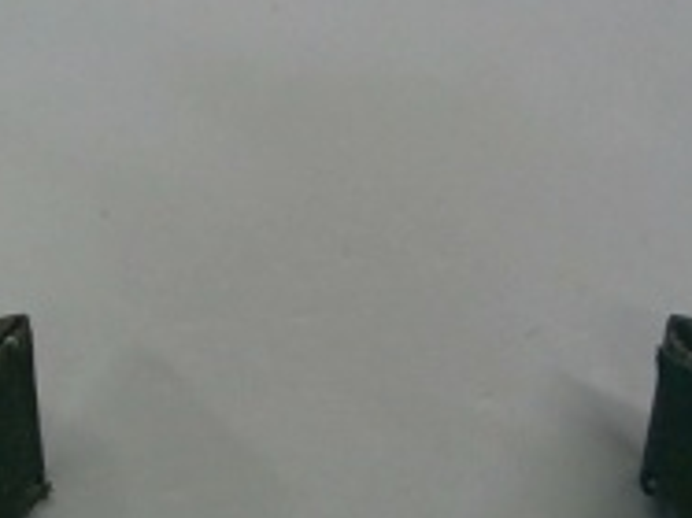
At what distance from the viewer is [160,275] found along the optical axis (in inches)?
4.66

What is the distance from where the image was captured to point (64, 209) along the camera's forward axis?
12.3 centimetres

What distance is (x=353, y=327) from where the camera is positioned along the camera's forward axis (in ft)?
0.383

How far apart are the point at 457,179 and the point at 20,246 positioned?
0.069 metres

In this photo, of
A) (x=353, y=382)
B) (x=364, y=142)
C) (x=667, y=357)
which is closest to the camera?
(x=667, y=357)

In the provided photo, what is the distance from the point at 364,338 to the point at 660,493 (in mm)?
43

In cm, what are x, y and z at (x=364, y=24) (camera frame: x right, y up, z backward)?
(0.3, 4.2, -15.0)

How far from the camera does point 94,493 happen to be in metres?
0.100

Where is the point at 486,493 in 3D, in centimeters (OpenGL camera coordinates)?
(1.8, -3.1, -10.5)

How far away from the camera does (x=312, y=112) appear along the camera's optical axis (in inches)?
5.41

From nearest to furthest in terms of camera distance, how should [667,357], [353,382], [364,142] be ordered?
[667,357], [353,382], [364,142]

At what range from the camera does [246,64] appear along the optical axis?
0.142m

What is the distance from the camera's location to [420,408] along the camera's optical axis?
0.364ft

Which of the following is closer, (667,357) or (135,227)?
(667,357)

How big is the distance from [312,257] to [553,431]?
4.2 centimetres

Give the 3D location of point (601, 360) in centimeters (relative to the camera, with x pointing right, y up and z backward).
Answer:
(3.6, -1.5, -11.7)

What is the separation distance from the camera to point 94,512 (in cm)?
9.9

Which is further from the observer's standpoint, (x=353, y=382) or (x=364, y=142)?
(x=364, y=142)

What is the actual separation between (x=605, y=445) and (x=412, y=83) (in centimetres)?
6.8

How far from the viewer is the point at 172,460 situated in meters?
0.104

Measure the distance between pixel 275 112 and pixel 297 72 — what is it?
10 millimetres

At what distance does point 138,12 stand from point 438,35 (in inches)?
2.14
